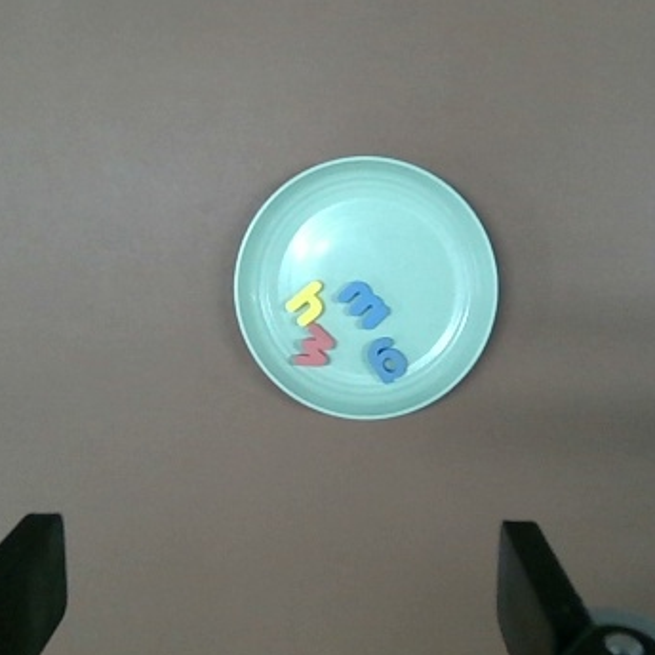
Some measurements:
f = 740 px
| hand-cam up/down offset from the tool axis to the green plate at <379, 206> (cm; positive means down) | -8.2 |
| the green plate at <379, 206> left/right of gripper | right |
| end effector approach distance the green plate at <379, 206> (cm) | 42.1 |
